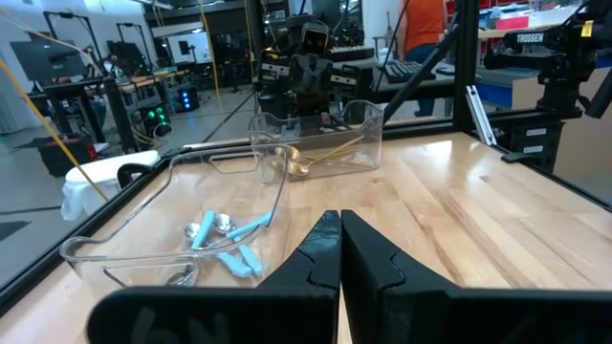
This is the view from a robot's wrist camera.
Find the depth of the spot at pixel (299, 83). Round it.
Roughly 21 in
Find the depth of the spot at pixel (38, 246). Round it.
Roughly 86 in
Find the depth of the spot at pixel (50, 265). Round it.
Roughly 16 in
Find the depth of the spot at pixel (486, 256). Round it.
Roughly 13 in
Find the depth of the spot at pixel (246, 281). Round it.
Roughly 14 in
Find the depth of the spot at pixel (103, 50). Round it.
Roughly 172 in
